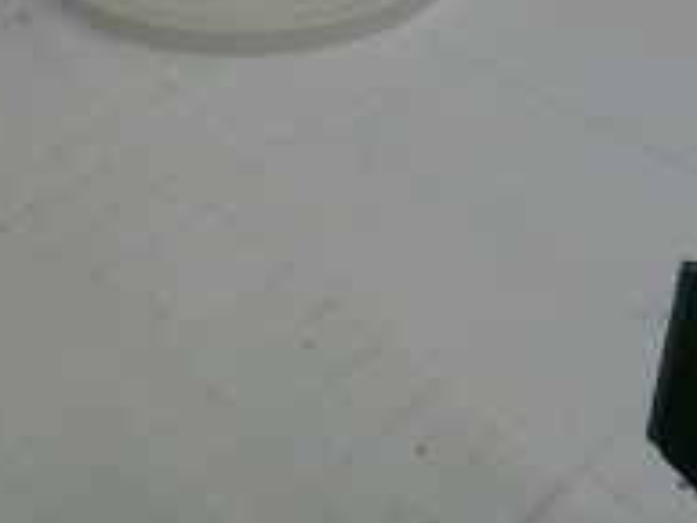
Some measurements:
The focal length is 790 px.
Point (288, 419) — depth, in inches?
Looks like 8.2 in.

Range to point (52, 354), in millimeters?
It's 217 mm away.

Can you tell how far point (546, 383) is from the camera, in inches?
Close to 8.8 in.

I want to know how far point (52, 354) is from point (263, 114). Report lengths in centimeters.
Straight line: 12.8 cm.

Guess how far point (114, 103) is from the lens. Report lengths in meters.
Point (114, 103) sits about 0.299 m away.

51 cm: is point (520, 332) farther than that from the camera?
no

